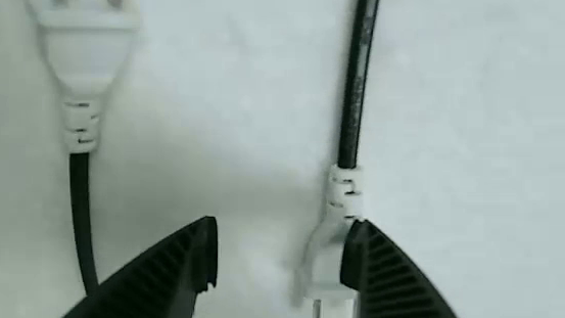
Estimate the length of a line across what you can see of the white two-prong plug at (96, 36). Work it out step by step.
Real span ≈ 2.2 cm
Opposite edges: (41, 45), (136, 31)
Span in the image = sqrt((136 - 41)^2 + (45 - 31)^2) = 96 px
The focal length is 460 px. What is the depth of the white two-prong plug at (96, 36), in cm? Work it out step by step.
Depth = focal length * real span / span in the image = 460 * 2.2 / 96 = 10.5 cm
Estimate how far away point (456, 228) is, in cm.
13.9
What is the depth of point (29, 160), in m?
0.138
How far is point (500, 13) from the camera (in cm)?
11.4
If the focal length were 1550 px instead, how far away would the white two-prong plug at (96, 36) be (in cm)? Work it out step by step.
Depth = focal length * real span / span in the image = 1550 * 2.2 / 96 = 35.5 cm
